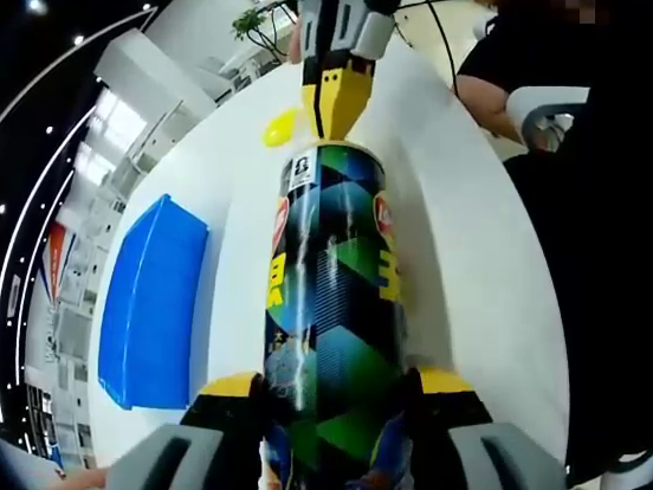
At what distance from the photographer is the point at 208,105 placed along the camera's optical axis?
10.969 ft

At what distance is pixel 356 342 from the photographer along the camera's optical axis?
0.084 metres

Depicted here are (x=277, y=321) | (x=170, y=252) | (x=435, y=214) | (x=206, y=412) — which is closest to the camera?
(x=206, y=412)

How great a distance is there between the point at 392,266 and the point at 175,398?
0.771 ft

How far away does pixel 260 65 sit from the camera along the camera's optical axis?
74.23 inches

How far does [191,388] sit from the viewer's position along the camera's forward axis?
0.195m

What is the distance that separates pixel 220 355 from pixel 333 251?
165 millimetres

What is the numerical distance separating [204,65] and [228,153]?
7.720 feet

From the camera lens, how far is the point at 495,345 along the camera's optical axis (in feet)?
0.334

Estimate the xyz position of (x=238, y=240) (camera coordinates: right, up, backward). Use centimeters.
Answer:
(-9.1, 0.5, -24.7)

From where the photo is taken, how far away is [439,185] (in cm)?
16.0

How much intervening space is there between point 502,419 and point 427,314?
7.8 centimetres

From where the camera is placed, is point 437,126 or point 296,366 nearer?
point 296,366

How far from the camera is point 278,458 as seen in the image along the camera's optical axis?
0.068 metres

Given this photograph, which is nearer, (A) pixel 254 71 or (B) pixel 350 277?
(B) pixel 350 277

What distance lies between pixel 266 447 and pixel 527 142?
470 mm

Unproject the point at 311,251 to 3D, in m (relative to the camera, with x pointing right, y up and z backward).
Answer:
(-0.006, -0.003, -0.102)

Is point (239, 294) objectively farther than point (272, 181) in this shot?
No

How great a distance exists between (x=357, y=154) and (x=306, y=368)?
108 millimetres

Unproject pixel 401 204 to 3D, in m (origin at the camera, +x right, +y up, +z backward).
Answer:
(0.053, 0.029, -0.169)

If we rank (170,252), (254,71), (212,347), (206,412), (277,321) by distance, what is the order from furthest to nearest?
(254,71)
(170,252)
(212,347)
(277,321)
(206,412)

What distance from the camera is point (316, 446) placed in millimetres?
65

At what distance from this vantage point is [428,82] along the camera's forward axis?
0.714ft
